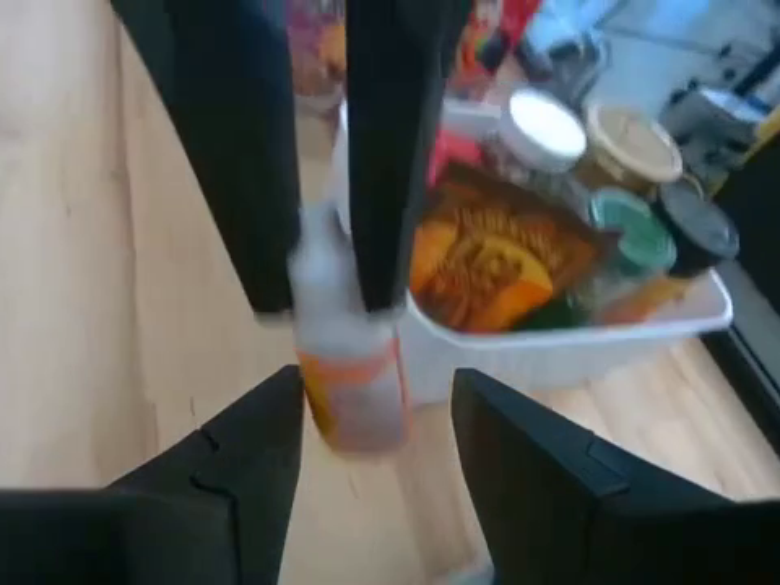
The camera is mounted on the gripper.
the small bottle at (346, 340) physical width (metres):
0.017
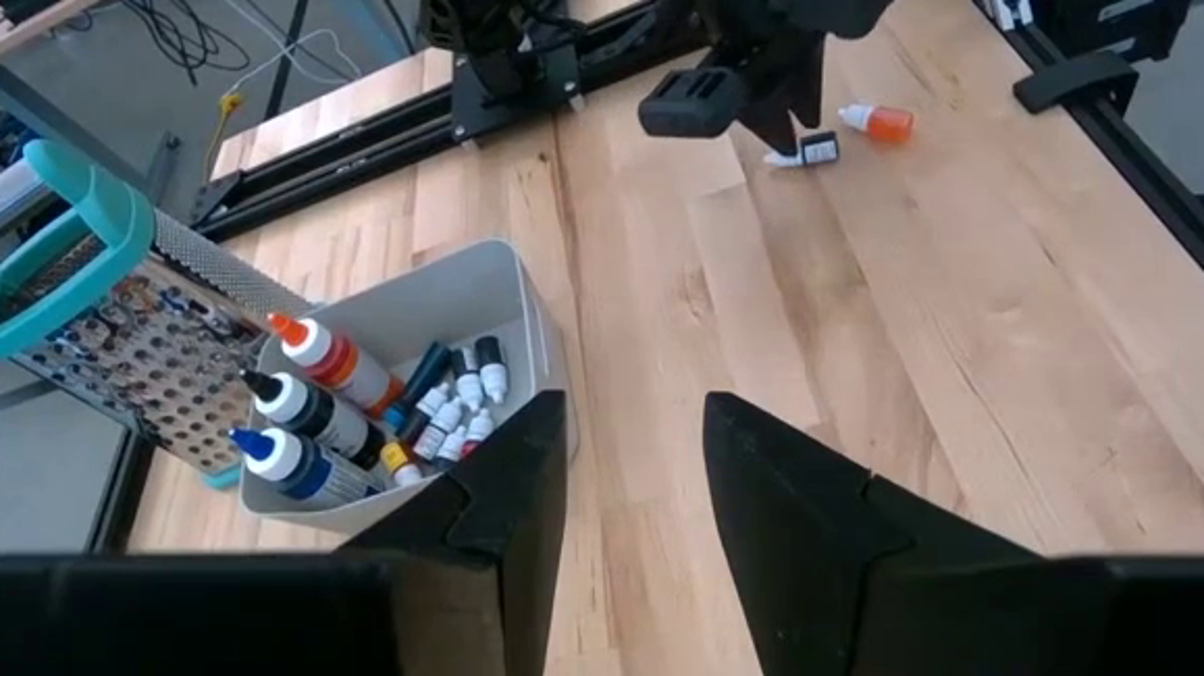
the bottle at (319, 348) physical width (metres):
0.032
